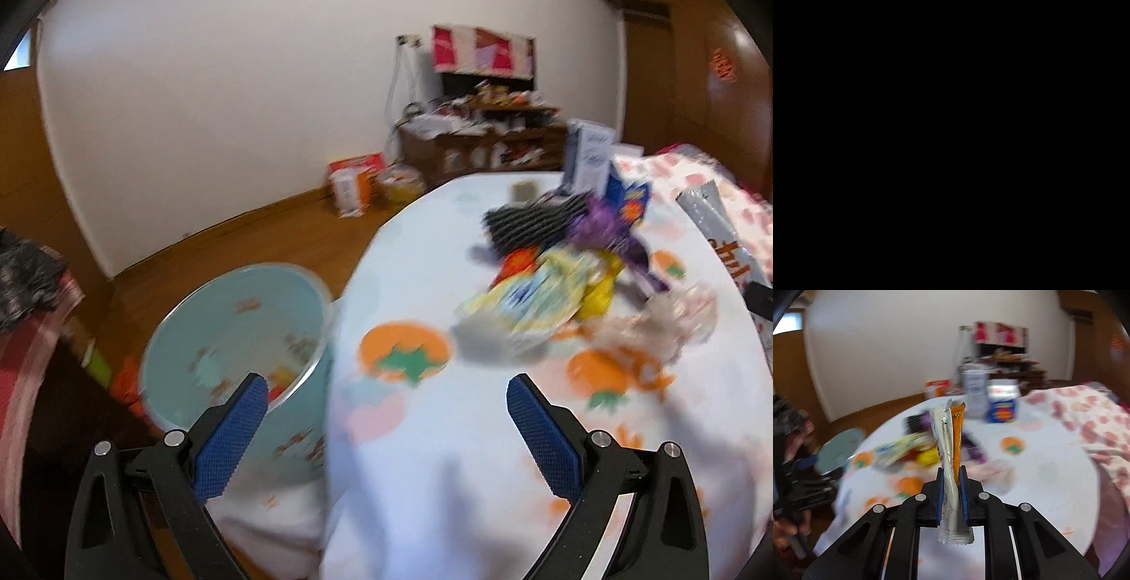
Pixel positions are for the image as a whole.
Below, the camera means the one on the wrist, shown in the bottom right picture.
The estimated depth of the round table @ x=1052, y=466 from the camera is 21.6 cm.
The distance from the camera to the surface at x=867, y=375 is 165.7 cm.
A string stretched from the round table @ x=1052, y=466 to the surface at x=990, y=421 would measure 19.9 cm.
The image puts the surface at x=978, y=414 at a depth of 37.5 cm.
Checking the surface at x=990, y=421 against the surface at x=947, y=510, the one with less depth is the surface at x=947, y=510.
